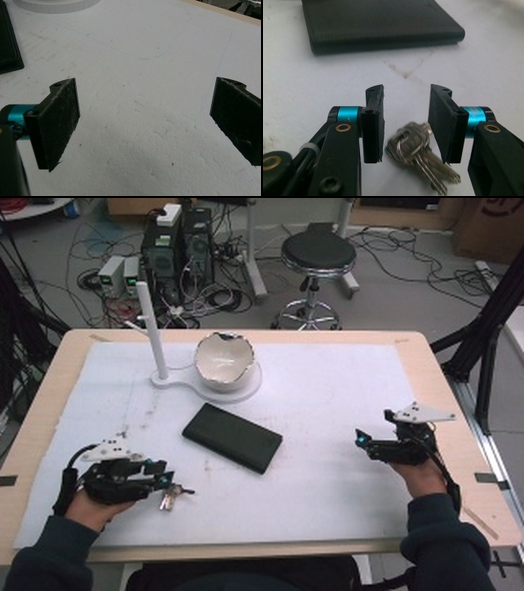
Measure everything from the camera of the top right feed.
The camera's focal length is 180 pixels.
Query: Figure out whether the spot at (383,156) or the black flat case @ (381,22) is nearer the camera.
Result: the spot at (383,156)
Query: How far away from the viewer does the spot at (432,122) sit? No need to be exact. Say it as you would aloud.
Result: eleven centimetres
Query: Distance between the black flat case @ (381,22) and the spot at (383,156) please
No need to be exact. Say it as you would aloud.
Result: fifteen centimetres
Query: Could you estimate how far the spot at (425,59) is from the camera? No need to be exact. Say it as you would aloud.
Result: twenty-one centimetres
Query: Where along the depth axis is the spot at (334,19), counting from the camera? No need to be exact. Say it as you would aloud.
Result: nineteen centimetres
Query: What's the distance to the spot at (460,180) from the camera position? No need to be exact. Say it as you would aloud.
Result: thirteen centimetres
